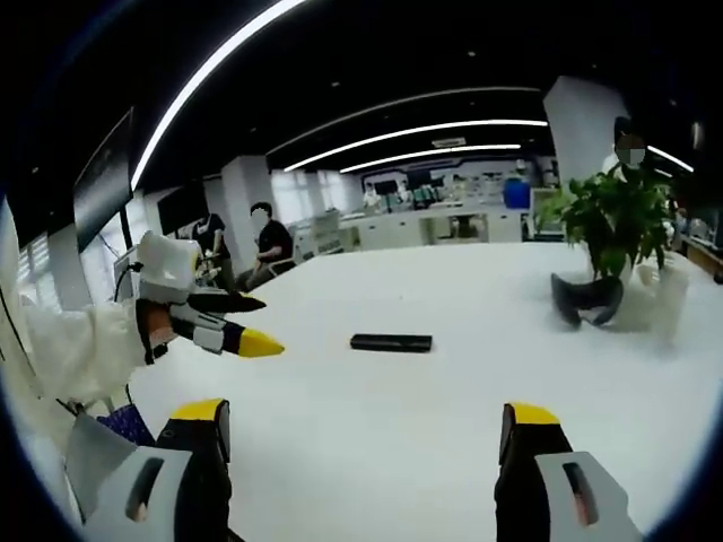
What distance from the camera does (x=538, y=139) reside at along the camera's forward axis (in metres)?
2.919

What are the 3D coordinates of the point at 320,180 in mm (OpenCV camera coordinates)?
(-913, -2313, 4585)

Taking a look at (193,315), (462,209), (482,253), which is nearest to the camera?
(193,315)

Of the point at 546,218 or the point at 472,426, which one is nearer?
the point at 472,426

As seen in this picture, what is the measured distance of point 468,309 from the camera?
477 millimetres

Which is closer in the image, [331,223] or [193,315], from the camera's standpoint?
[193,315]

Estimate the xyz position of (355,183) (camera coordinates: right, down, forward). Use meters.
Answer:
(-0.178, -2.277, 4.742)

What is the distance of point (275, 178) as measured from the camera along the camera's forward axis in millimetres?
3946

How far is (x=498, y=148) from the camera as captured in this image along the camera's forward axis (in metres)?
3.624

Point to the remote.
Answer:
[390, 341]

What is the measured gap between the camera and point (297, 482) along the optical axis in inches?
7.62

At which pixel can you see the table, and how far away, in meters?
(373,294), 0.662 meters

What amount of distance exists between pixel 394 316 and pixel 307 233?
2202 mm

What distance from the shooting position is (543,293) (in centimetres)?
45.4

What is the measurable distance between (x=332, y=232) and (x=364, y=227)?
0.384 m

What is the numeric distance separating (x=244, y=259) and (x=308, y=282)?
2.948 metres

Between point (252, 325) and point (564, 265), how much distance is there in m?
0.978

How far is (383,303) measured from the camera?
1.950ft

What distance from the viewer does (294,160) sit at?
4131 millimetres
